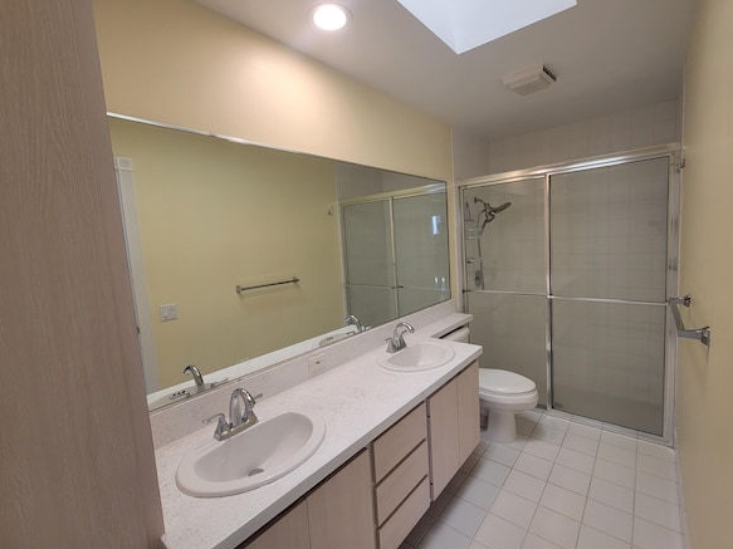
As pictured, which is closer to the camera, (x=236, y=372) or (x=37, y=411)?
(x=37, y=411)

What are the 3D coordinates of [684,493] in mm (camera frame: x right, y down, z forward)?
(1583, 1084, 1631)

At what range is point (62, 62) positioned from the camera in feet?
2.02

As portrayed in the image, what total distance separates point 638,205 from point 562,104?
0.97 m

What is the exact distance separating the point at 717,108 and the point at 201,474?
1988mm

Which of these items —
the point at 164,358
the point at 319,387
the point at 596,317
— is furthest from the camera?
the point at 596,317

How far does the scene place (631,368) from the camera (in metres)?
2.61

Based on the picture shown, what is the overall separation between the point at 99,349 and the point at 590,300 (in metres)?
3.03

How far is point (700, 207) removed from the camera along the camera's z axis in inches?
50.5

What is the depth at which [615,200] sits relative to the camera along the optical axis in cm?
259

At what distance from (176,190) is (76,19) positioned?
2.30ft

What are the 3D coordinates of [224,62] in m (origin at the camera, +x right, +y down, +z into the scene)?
(-0.58, -0.88, 1.34)

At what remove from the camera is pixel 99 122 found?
0.68 meters

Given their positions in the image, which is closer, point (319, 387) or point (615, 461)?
point (319, 387)

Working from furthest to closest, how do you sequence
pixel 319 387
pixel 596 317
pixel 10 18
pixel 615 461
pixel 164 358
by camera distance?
pixel 596 317
pixel 615 461
pixel 319 387
pixel 164 358
pixel 10 18

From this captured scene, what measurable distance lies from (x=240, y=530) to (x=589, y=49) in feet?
8.27

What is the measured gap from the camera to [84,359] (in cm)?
66

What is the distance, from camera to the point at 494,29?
60.9 inches

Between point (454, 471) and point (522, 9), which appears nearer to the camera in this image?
point (522, 9)

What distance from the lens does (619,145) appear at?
106 inches

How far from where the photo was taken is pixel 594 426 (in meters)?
2.48

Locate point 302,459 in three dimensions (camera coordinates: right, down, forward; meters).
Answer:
(-0.19, 0.56, 1.03)

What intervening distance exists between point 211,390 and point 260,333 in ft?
1.08
